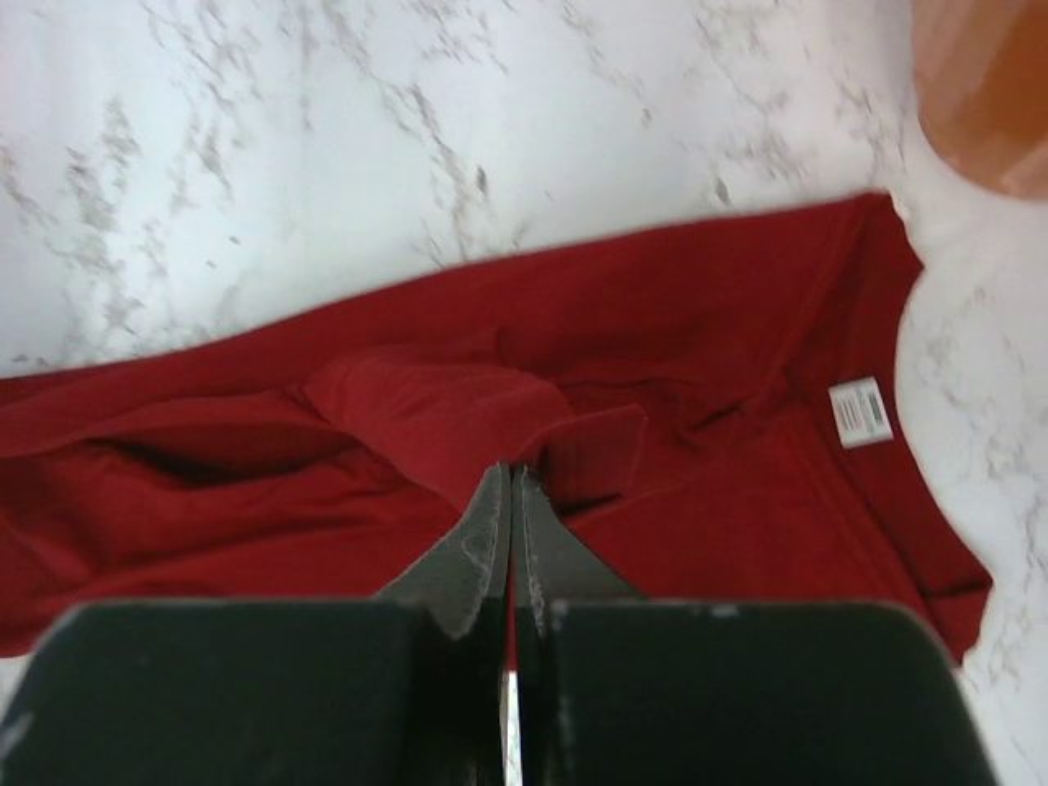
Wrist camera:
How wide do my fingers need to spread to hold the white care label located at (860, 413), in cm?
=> 2.1 cm
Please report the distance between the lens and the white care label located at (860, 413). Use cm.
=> 28.9 cm
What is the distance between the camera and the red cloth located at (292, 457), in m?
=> 0.369 m
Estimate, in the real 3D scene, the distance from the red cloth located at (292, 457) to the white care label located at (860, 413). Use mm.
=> 298 mm
